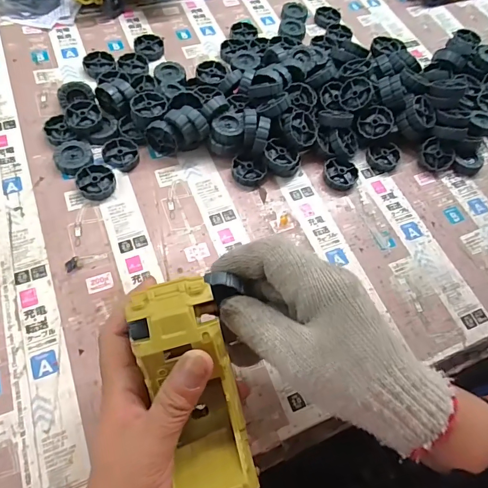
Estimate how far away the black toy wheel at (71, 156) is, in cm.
41.8
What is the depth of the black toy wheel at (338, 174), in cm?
44.4
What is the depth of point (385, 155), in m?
0.458
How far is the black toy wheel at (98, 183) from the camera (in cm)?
40.7
